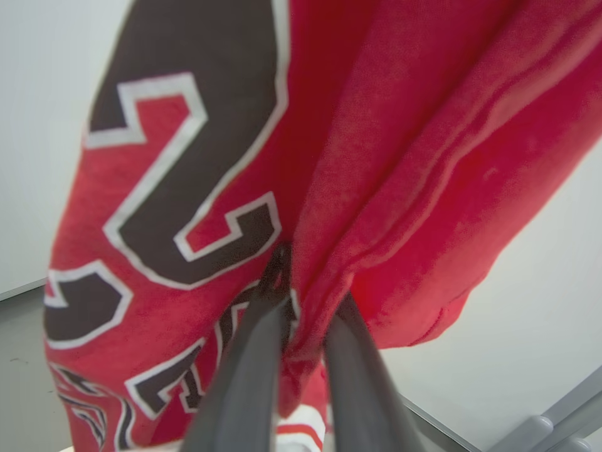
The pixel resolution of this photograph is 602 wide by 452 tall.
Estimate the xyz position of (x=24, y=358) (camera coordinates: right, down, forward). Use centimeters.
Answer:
(-51.9, 24.9, 53.8)

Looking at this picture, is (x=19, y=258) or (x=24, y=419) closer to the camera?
(x=24, y=419)

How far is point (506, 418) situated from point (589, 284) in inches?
11.89

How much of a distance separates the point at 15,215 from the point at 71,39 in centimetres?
31.1

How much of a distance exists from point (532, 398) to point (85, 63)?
96.4 cm

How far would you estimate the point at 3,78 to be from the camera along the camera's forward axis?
0.41m

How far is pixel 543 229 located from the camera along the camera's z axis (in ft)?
1.57

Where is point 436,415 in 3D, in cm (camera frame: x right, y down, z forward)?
(28.5, 39.9, 64.6)

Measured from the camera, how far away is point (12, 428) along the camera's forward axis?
17.66 inches

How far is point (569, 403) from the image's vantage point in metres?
0.52

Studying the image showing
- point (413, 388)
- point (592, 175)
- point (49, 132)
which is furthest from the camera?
point (413, 388)

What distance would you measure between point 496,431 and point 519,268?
0.34 metres

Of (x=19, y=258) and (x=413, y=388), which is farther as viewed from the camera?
(x=413, y=388)

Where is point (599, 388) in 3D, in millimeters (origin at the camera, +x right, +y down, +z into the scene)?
(494, 268, 495)

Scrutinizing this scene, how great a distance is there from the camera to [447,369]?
60.9 cm

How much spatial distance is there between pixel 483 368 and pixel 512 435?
5.62 inches

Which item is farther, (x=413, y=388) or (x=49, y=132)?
(x=413, y=388)

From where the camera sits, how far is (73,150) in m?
0.53

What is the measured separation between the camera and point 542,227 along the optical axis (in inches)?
18.79

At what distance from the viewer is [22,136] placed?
0.46 m

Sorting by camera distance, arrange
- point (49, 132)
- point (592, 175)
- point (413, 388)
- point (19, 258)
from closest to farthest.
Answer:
1. point (592, 175)
2. point (49, 132)
3. point (19, 258)
4. point (413, 388)

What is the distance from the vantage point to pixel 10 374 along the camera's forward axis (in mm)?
509

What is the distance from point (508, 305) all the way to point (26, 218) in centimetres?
86.0
